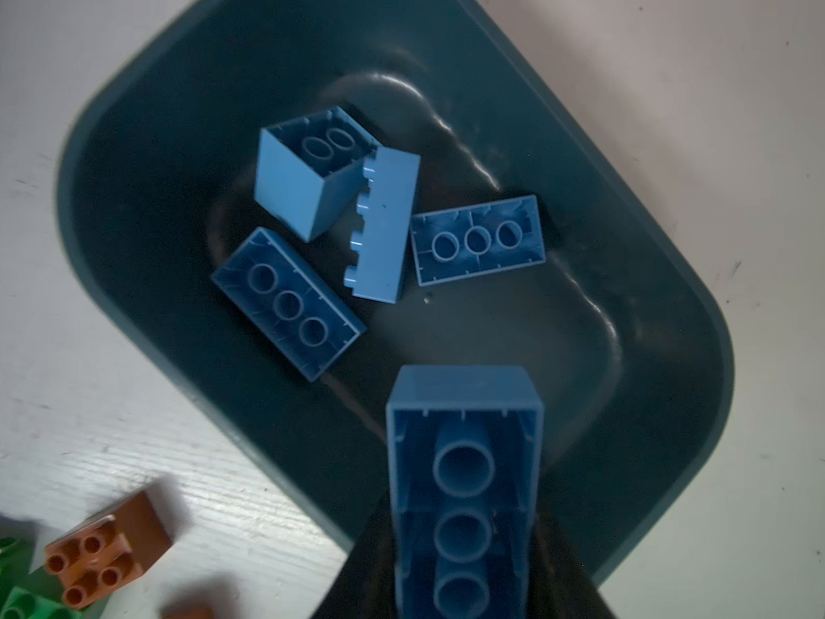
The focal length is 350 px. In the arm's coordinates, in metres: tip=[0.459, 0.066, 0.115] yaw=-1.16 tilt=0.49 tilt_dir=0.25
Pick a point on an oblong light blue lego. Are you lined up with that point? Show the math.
Oblong light blue lego: pixel (386, 202)
Spot straight below the gripper: (458, 502)
Offset right in the image: about -0.026 m
Offset up in the image: about 0.093 m
Image right, in the arm's axes = (cos(yaw), sin(yaw)) = (cos(-1.16), sin(-1.16)) = (0.399, -0.917)
Image up, in the arm's axes = (-sin(yaw), cos(yaw)) = (0.917, 0.399)
Move = offset right * image right + offset up * image up = -0.026 * (0.399, -0.917) + 0.093 * (0.917, 0.399) = (0.075, 0.061) m
New position = tip + move = (0.459, 0.066) + (0.075, 0.061) = (0.534, 0.127) m
Length of the move = sqrt(0.075^2 + 0.061^2) = 0.097 m
Lined up (within 0.02 m)? 0.097 >= 0.02, so no
